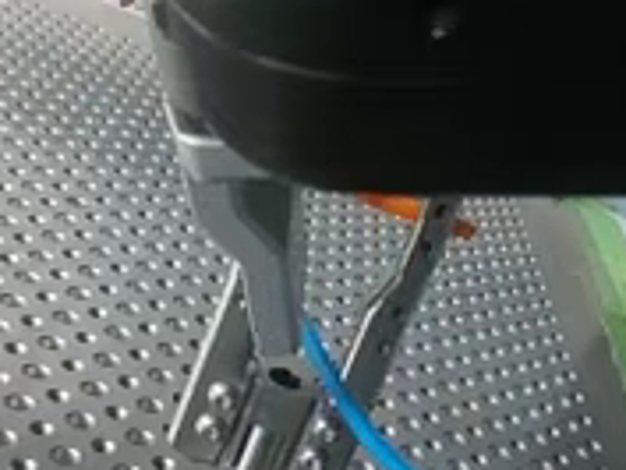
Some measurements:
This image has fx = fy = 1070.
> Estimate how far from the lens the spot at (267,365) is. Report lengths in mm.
187 mm
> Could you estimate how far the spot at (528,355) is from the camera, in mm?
526 mm
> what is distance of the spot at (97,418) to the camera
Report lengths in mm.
368 mm
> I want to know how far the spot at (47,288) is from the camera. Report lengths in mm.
432 mm
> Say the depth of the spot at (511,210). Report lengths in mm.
719 mm
